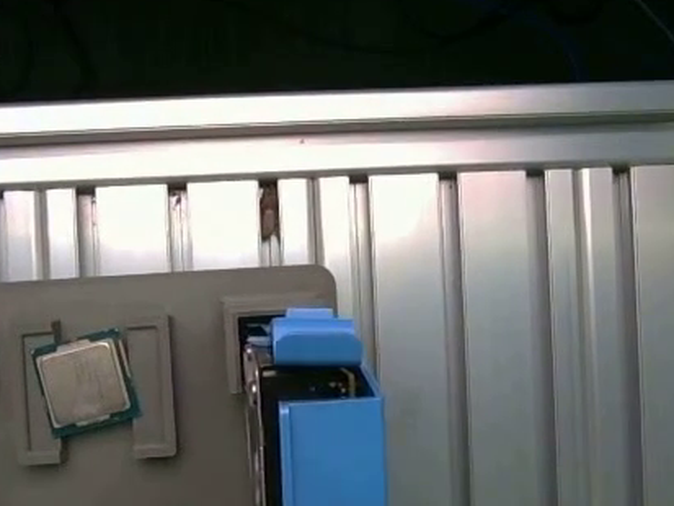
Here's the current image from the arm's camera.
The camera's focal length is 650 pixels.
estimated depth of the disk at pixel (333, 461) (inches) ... 5
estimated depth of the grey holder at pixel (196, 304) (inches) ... 11
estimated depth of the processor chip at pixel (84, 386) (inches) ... 10
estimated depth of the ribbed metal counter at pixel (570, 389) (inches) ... 12
